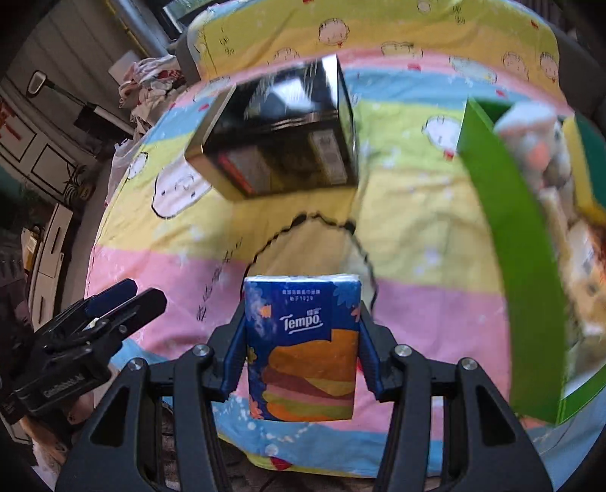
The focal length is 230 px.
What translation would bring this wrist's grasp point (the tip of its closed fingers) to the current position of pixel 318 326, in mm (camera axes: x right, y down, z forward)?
(5, -3, -33)

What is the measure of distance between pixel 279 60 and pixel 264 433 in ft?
2.139

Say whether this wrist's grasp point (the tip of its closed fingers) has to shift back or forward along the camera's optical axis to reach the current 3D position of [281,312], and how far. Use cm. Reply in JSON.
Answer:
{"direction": "back", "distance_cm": 3.3}

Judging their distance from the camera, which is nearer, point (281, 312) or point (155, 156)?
point (281, 312)

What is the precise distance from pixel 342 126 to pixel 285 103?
0.051 meters

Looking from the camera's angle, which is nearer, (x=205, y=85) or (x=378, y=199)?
(x=378, y=199)

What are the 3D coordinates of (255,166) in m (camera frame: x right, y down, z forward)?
(-0.043, -0.071, 0.191)

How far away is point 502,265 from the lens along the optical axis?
0.473 ft

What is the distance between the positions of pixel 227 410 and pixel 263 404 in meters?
0.108

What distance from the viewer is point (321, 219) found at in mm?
213

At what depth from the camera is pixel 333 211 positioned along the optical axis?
0.697 feet

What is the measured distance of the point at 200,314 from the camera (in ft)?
0.678

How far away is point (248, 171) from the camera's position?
198mm

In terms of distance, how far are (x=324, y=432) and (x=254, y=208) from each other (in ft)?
0.736

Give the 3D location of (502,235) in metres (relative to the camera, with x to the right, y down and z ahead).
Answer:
(0.164, -0.010, 0.141)

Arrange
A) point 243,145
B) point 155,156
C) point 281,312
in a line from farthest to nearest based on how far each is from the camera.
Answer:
point 155,156
point 243,145
point 281,312

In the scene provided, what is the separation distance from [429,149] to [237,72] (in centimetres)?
48.6

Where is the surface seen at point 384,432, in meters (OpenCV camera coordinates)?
(0.060, 0.139, 0.127)

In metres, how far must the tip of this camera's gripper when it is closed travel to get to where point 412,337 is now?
0.088

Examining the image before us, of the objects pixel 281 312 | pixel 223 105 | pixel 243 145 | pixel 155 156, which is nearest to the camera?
pixel 281 312

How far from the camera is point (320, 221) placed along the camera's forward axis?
21.3cm

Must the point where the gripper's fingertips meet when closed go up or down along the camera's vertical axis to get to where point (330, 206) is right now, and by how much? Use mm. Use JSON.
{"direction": "up", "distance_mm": 75}

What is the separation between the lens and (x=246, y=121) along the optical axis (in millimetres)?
164

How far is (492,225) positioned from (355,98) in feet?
0.790

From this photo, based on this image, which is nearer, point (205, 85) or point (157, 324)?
point (157, 324)

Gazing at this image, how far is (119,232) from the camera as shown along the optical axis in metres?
0.310

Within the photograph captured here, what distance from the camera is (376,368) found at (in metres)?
0.073
